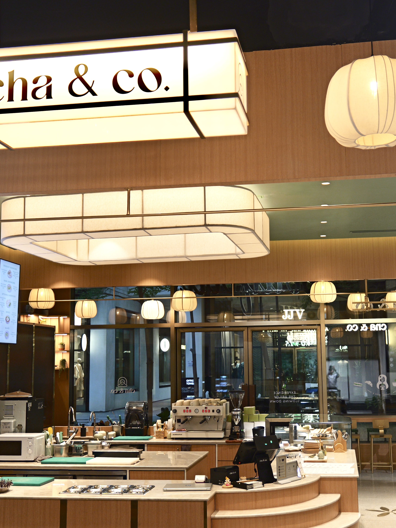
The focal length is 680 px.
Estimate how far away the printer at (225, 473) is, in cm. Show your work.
Edges: (210, 477), (239, 472)
Actual size ≈ 23.7 cm
Size in the image = √((239 - 210)² + (477 - 472)²) = 29 px
Depth = focal length × actual size / size in the image = 680 × 23.7 / 29 = 555.7 cm
